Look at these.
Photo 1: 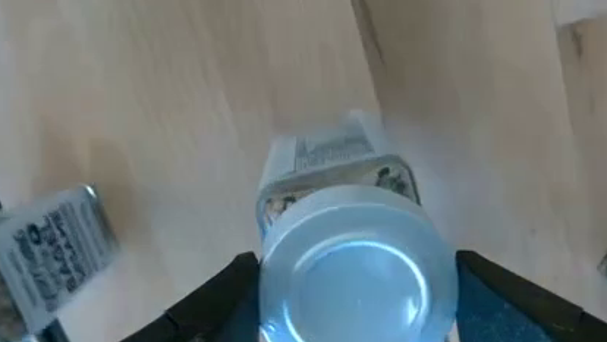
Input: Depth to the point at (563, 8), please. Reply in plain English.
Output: About 9.4 inches.
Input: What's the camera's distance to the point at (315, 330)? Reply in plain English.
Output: Looks like 3.8 inches.
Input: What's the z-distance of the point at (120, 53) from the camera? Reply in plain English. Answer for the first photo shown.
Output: It's about 8.7 inches away.
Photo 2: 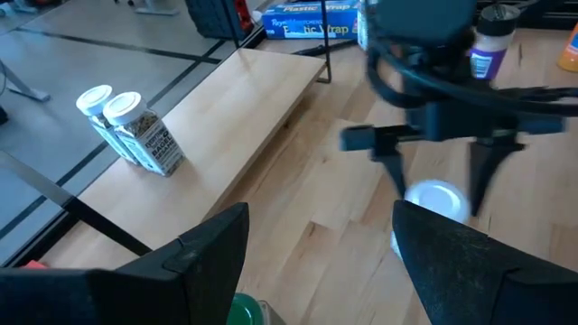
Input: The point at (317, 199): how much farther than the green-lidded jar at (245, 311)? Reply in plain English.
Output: The gap is 6.9 inches.
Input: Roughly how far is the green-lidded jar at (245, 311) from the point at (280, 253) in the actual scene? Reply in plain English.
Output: I'd say 5.5 inches.
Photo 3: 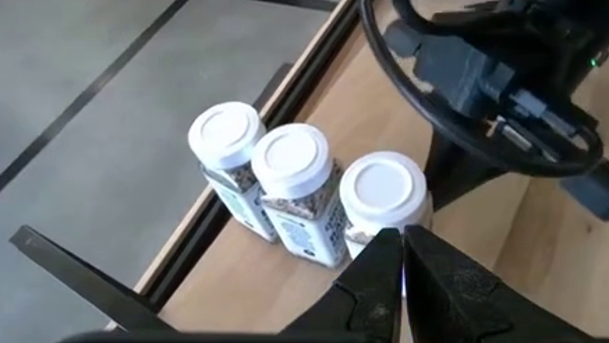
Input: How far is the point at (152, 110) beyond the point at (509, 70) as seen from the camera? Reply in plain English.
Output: Looks like 63.2 inches.
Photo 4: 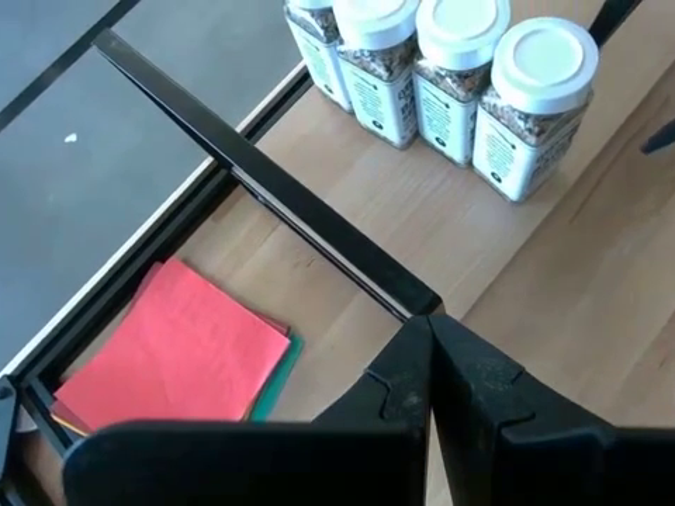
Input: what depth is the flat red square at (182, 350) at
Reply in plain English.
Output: I'd say 13.3 inches.
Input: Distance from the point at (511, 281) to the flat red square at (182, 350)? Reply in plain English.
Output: They're about 9.5 inches apart.
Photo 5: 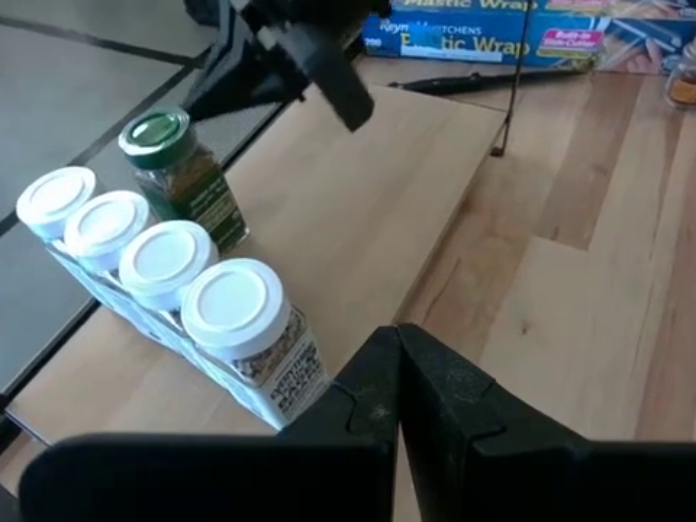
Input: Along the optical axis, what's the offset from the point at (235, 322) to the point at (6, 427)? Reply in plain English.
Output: The gap is 5.3 inches.
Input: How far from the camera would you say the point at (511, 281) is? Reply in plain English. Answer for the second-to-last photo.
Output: I'd say 12.3 inches.
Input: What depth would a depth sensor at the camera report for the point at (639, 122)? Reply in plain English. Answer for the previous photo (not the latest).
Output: I'd say 12.8 inches.
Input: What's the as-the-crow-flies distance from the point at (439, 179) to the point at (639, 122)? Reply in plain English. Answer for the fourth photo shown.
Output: ~6.7 inches
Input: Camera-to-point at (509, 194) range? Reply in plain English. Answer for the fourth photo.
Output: It's roughly 10.7 inches from the lens.
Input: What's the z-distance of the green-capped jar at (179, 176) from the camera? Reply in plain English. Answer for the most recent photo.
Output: Around 11.6 inches.
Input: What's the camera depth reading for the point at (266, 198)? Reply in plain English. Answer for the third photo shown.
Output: The camera is 10.8 inches from the point at (266, 198).
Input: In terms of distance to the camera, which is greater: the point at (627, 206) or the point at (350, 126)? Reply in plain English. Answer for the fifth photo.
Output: The point at (627, 206), by depth.
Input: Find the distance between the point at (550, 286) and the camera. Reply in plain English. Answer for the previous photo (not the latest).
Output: Around 12.0 inches.
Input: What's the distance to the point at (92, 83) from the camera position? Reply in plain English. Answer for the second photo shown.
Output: The depth is 97.9 inches.
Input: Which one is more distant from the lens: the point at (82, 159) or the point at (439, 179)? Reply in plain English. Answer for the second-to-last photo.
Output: The point at (82, 159) is more distant.
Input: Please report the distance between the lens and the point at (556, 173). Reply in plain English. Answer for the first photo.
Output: 10.2 inches.
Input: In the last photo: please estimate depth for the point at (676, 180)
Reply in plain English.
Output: About 15.8 inches.
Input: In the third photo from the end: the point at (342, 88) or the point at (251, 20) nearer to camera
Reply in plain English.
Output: The point at (342, 88), by the look of it.
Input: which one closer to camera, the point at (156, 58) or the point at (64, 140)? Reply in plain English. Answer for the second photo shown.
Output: The point at (64, 140), I think.
